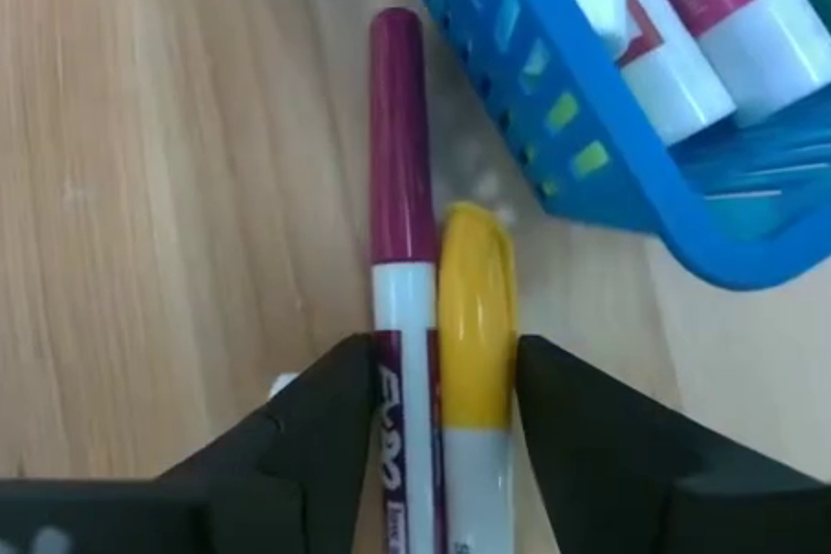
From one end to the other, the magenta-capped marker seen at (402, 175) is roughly 5 cm.
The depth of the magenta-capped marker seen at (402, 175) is 10 cm.
